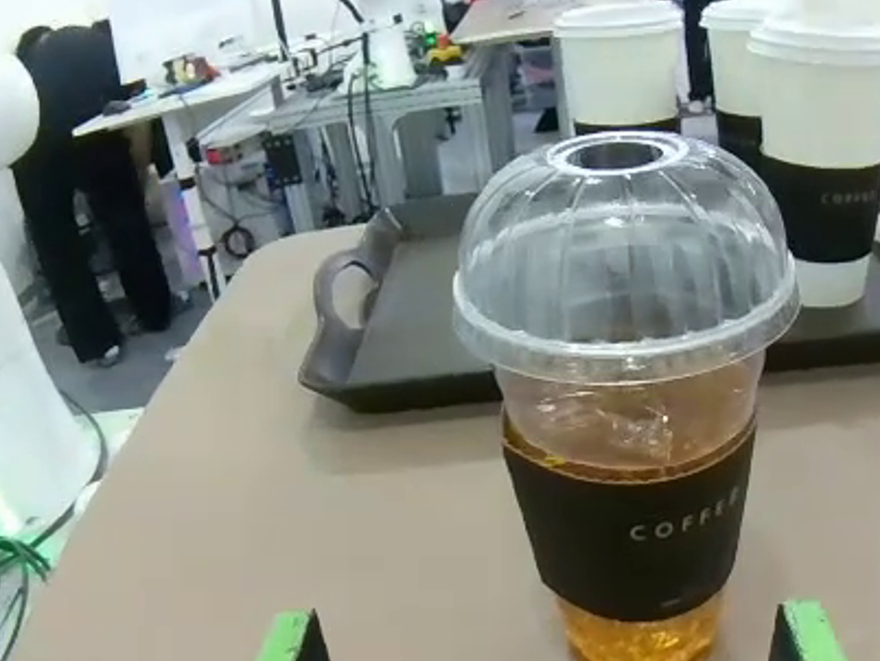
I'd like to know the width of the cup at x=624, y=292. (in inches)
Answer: 2.9 in
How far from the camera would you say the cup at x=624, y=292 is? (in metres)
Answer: 0.175 m
